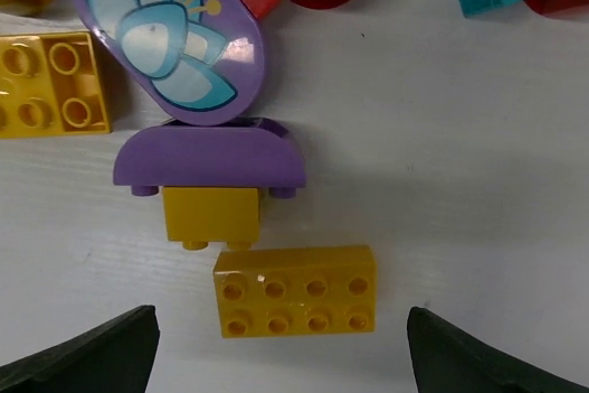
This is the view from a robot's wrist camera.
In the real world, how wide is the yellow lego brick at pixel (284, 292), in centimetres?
approximately 3.5 centimetres

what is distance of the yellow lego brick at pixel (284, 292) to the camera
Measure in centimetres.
approximately 16.8 centimetres

